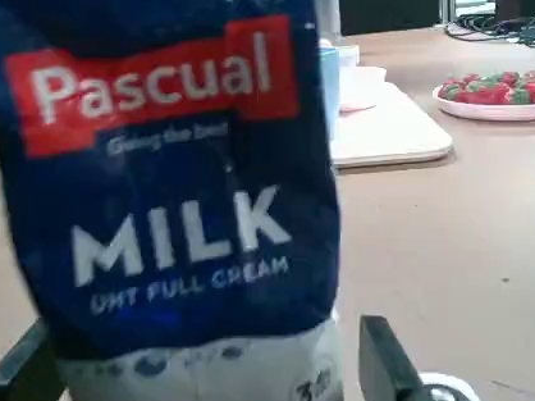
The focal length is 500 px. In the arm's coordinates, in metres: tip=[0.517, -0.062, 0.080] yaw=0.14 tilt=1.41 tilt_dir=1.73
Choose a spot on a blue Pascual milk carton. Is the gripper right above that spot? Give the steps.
Blue Pascual milk carton: at (173, 156)
Going straight down, the gripper lands: below the image
Error right in the image: about 0.002 m
Error up in the image: about -0.041 m (measured parallel to the ground, though from here the point appears above the landing spot)
Image right, in the arm's axes = (cos(yaw), sin(yaw)) = (cos(0.14), sin(0.14)) = (0.990, 0.140)
Image up, in the arm's axes = (-sin(yaw), cos(yaw)) = (-0.140, 0.990)
Move = error right * image right + error up * image up = 0.002 * (0.990, 0.140) + (-0.041) * (-0.140, 0.990) = (0.008, -0.040) m
Goal = tip + move = (0.517, -0.062) + (0.008, -0.040) = (0.525, -0.102) m
Length of the move = sqrt(0.008^2 + (-0.040)^2) = 0.041 m
Lined up (within 0.02 m)? 0.041 >= 0.02, so no
